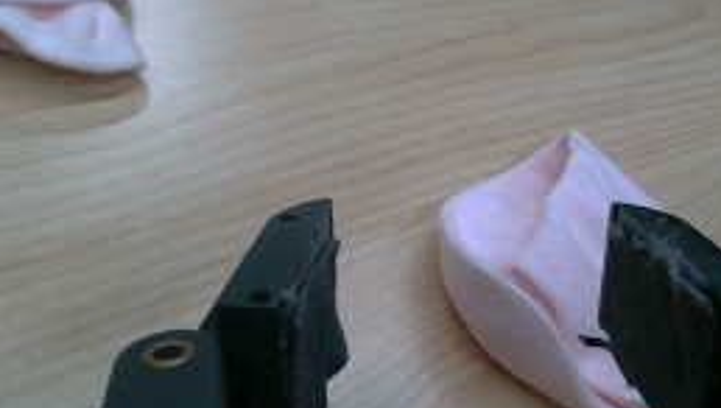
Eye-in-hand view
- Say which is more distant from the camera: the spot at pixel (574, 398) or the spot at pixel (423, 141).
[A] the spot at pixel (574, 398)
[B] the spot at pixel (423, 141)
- [B]
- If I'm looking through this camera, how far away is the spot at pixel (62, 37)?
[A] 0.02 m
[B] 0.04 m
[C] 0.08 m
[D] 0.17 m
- [D]
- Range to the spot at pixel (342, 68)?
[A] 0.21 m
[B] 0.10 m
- [A]
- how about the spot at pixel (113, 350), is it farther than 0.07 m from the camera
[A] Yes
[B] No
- [A]
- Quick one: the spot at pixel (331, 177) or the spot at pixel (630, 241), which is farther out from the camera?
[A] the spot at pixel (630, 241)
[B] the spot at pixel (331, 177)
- [B]
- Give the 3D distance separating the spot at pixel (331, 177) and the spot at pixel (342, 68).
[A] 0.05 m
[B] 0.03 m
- [A]
